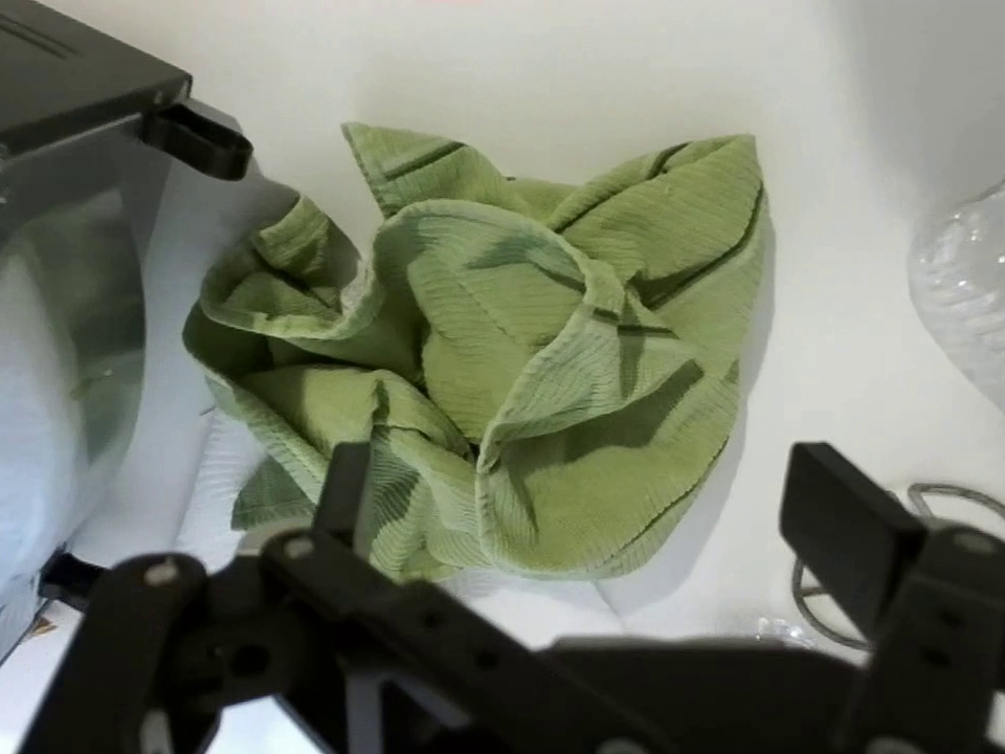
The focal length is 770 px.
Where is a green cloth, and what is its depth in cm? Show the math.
Location: (509, 344)
Opposite edges: (186, 345), (737, 362)
Size in pixels = √((737 − 186)² + (362 − 345)²) = 551 px
Real size ≈ 27.1 cm
Depth = focal length × real size ÷ size in pixels = 770 × 27.1 ÷ 551 = 37.9 cm
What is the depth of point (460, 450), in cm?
38.2
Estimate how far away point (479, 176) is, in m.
0.34
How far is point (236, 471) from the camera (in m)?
0.47
